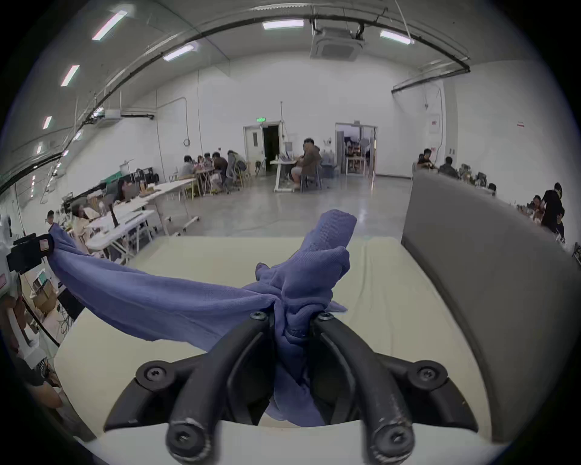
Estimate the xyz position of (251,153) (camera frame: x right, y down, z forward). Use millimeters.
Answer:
(-1544, -3142, 6222)

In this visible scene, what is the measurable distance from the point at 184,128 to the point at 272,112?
12.829 feet

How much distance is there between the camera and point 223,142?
598.6 centimetres

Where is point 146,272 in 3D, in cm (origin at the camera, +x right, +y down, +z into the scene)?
(-91.5, 25.0, 82.6)

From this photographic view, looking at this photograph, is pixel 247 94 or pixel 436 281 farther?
pixel 247 94

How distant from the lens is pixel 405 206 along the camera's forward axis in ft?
10.714

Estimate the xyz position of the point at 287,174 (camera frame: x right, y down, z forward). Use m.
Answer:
(-0.088, -1.493, 4.259)

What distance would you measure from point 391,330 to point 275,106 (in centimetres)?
706.6

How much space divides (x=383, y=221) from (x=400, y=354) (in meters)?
2.598

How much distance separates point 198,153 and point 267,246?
23.688 feet

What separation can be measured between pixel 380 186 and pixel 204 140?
22.907 feet

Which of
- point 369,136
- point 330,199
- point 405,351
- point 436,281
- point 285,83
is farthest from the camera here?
point 369,136

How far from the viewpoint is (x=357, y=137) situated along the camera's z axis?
581.2 centimetres

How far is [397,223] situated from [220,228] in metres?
2.894

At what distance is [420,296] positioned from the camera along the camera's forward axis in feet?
1.988

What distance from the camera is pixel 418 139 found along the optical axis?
527.1 centimetres

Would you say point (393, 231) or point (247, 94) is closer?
point (393, 231)

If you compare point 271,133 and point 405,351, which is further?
point 271,133

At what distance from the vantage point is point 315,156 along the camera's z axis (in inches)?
142.06

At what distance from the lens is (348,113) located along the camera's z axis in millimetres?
5273

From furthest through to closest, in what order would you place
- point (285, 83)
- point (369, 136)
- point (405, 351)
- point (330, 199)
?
point (369, 136) > point (285, 83) > point (330, 199) > point (405, 351)

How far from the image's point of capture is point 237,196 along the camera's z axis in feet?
13.639

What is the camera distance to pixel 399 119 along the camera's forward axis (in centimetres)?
505.5
